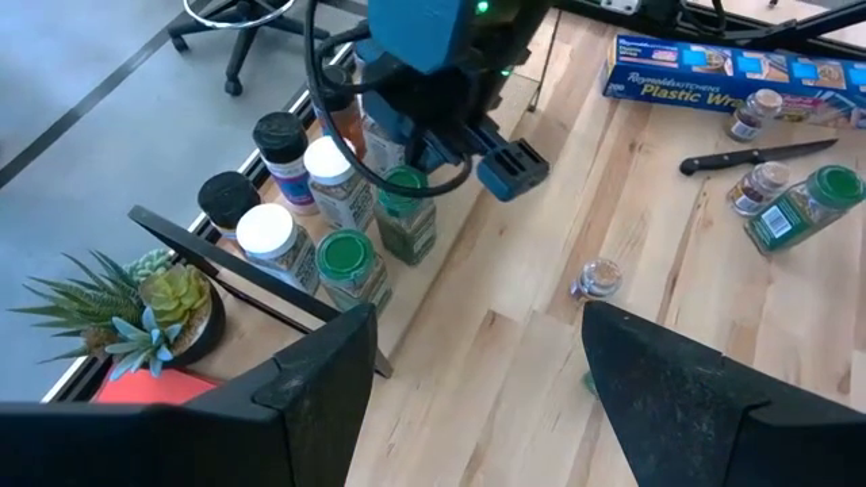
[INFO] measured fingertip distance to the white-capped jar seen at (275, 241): 10.5 inches.
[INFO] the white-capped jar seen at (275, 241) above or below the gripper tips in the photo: Above.
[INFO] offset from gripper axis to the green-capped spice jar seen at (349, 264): 3.0 inches left and 2.7 inches down.
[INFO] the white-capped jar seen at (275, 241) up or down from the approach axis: Down.
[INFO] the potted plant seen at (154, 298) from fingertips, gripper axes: 10.5 inches left, 4.8 inches down and 10.1 inches forward.
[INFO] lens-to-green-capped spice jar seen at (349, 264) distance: 13.0 inches.
